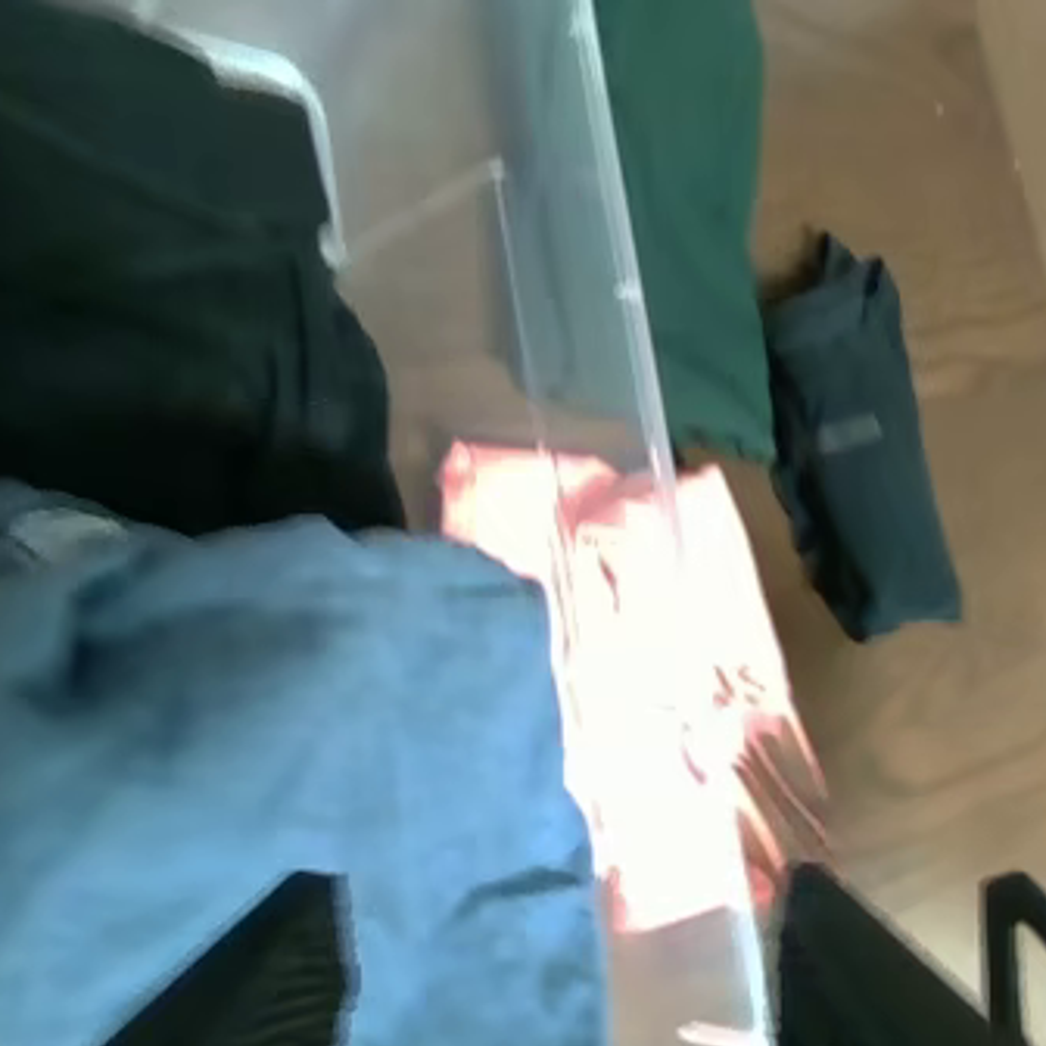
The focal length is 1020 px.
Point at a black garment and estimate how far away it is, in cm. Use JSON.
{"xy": [854, 484], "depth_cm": 49.7}
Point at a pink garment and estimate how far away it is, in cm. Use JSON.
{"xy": [683, 720], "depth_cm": 39.0}
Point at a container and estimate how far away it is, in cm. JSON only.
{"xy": [508, 63], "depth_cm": 29.8}
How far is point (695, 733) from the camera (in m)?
0.391
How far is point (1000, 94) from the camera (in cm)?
78.9
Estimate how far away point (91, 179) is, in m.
0.256
